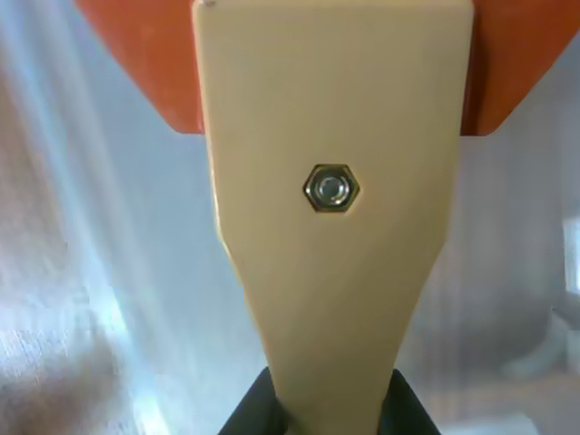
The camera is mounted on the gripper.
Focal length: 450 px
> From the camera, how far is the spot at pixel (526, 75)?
approximately 0.060m
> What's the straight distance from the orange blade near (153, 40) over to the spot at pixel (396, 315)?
approximately 0.054m
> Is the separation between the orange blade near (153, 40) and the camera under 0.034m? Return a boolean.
false
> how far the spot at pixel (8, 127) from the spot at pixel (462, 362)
approximately 0.256m
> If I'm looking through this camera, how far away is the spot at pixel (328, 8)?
approximately 0.055m
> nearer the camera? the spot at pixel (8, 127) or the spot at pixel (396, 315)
the spot at pixel (396, 315)
